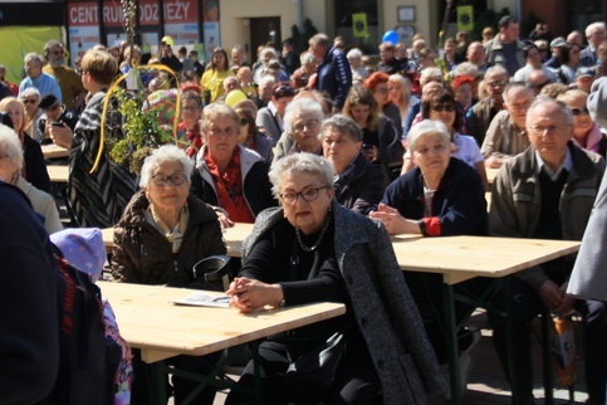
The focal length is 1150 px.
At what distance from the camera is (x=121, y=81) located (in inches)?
286

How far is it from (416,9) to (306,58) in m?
9.78

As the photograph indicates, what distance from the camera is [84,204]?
278 inches

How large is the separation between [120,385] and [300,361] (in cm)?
180

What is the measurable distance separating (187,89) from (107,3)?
1924 centimetres

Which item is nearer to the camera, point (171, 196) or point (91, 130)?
point (171, 196)

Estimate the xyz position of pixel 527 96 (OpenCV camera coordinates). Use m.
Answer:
(1.49, -0.71, 7.74)

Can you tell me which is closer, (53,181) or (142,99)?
(142,99)

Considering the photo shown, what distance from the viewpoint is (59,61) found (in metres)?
14.7

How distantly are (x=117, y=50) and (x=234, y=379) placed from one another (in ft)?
47.3

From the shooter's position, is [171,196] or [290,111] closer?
[171,196]

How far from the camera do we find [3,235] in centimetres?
217

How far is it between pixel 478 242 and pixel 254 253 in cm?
125

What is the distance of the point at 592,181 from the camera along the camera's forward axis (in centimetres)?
571

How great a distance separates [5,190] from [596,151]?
5299mm

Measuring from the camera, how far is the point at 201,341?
388 cm

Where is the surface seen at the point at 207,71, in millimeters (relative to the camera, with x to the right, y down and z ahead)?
(-1465, -2015, 17611)

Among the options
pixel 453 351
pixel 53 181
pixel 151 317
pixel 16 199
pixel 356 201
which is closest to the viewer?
pixel 16 199

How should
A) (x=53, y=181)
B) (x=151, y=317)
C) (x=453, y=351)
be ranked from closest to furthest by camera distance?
1. (x=151, y=317)
2. (x=453, y=351)
3. (x=53, y=181)

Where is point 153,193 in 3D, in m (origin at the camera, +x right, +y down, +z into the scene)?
(-0.69, -0.04, 5.28)

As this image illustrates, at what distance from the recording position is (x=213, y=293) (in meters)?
4.66

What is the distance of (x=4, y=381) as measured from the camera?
2.14 metres

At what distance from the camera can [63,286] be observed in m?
2.38
